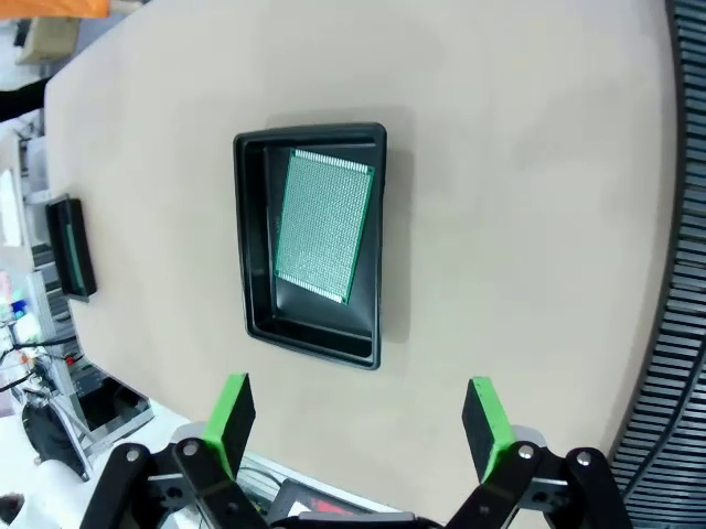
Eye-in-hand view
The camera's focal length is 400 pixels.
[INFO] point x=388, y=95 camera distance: 10.7 inches
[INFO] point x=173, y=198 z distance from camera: 16.4 inches
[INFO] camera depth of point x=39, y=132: 90.4 inches
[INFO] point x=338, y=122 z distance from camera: 11.7 inches
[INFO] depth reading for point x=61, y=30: 69.3 inches
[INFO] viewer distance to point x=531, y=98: 8.9 inches
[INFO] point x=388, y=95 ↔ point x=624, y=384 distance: 11.2 inches
